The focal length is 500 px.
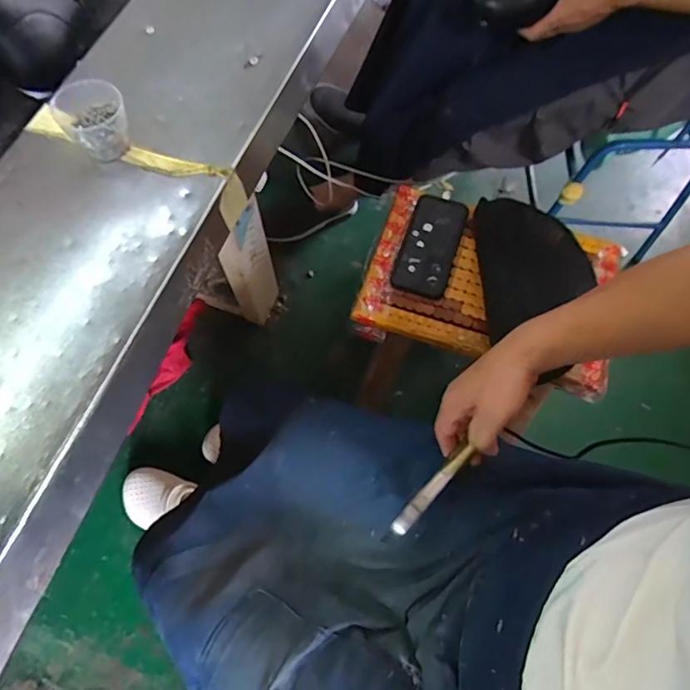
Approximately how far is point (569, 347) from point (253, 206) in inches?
24.27

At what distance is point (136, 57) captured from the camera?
56.7 cm

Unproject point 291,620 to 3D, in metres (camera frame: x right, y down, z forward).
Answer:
(-0.055, 0.283, 0.514)

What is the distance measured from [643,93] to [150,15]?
0.729 metres

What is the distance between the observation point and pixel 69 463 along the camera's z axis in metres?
0.403

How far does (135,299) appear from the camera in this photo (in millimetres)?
446

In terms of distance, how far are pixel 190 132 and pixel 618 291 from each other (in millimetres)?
436

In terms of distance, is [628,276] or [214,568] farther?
[214,568]

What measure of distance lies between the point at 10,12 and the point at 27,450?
18.04 inches

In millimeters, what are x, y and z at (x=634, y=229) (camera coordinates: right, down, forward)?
(703, -281, 1214)

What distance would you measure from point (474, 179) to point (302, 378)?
2.510 feet

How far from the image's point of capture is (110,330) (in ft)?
1.425

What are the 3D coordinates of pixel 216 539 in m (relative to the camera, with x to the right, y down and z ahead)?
(-0.155, 0.234, 0.602)

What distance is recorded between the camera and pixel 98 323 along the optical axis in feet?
1.440

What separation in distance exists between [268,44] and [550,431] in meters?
1.025

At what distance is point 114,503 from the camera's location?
1.078 meters

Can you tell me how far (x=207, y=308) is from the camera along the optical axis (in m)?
1.175

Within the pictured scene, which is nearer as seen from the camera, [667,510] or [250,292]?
[667,510]

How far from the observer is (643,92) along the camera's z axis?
790 millimetres

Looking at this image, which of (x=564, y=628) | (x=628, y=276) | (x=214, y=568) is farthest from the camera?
(x=214, y=568)

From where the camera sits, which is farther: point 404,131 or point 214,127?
point 404,131

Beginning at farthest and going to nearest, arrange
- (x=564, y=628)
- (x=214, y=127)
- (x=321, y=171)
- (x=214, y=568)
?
1. (x=321, y=171)
2. (x=214, y=568)
3. (x=214, y=127)
4. (x=564, y=628)

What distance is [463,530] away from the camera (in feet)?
1.702
